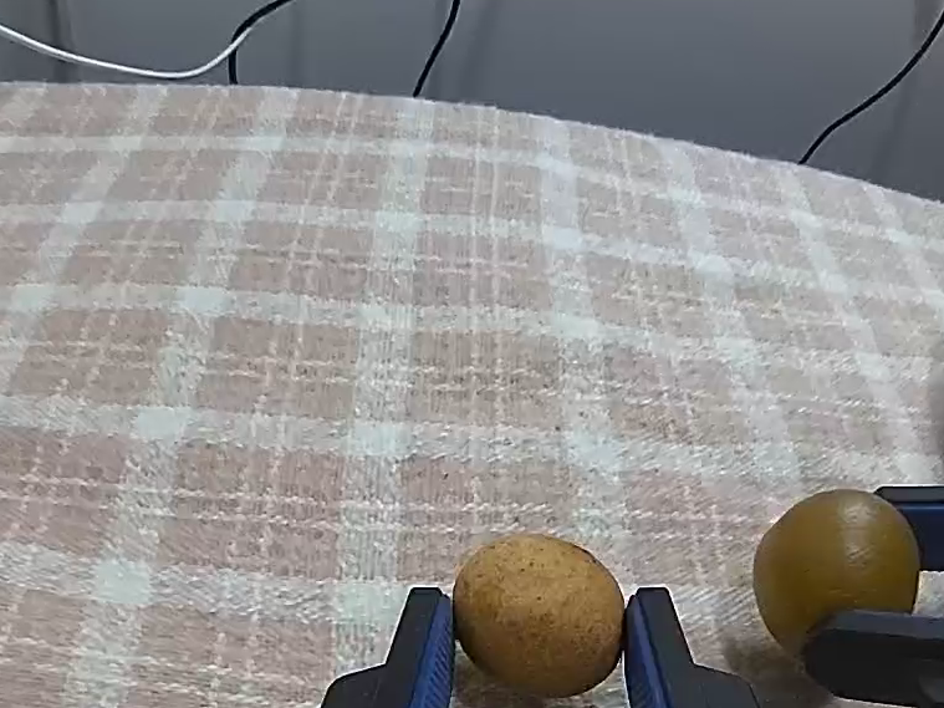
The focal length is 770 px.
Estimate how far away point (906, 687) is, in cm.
11.1
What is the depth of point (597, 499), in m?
0.17
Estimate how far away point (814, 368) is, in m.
0.21
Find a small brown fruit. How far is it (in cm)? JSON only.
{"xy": [537, 607], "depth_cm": 11.5}
